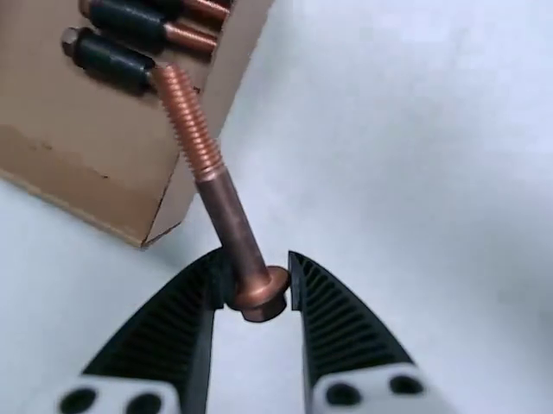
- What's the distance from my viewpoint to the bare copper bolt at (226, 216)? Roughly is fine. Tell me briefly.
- About 111 mm from the camera.
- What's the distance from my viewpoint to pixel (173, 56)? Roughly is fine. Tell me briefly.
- About 204 mm from the camera.
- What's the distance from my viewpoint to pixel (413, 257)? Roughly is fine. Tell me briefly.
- About 216 mm from the camera.
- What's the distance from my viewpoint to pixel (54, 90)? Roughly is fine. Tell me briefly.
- About 212 mm from the camera.
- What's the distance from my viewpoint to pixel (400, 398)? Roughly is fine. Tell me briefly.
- About 72 mm from the camera.
